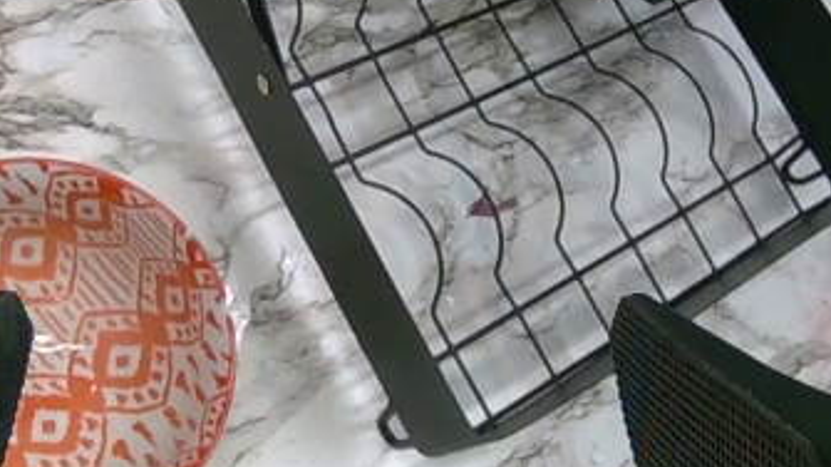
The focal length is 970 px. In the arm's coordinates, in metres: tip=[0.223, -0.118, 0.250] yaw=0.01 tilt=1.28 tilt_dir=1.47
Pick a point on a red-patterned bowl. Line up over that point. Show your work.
Red-patterned bowl: pixel (125, 403)
Where the gripper would land: (167, 447)
Offset right in the image ≈ -0.011 m
Offset up in the image ≈ 0.016 m
Image right, in the arm's axes = (cos(yaw), sin(yaw)) = (cos(0.01), sin(0.01)) = (1.000, 0.010)
Image up, in the arm's axes = (-sin(yaw), cos(yaw)) = (-0.010, 1.000)
Move = offset right × image right + offset up × image up = -0.011 × (1.000, 0.010) + 0.016 × (-0.010, 1.000) = (-0.011, 0.016) m
Target = tip + move = (0.223, -0.118) + (-0.011, 0.016) = (0.212, -0.102) m
Length of the move = √((-0.011)² + 0.016²) = 0.019 m
Lined up to begin with (within 0.02 m)? 0.019 < 0.02, so yes
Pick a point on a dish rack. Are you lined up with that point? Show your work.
Dish rack: pixel (499, 155)
Where the gripper would land: (167, 447)
Offset right in the image ≈ 0.158 m
Offset up in the image ≈ 0.150 m
Image right, in the arm's axes = (cos(yaw), sin(yaw)) = (cos(0.01), sin(0.01)) = (1.000, 0.010)
Image up, in the arm's axes = (-sin(yaw), cos(yaw)) = (-0.010, 1.000)
Move = offset right × image right + offset up × image up = 0.158 × (1.000, 0.010) + 0.150 × (-0.010, 1.000) = (0.157, 0.152) m
Target = tip + move = (0.223, -0.118) + (0.157, 0.152) = (0.380, 0.034) m
Length of the move = √(0.157² + 0.152²) = 0.219 m
Lined up (within 0.02 m)? 0.219 ≥ 0.02, so no
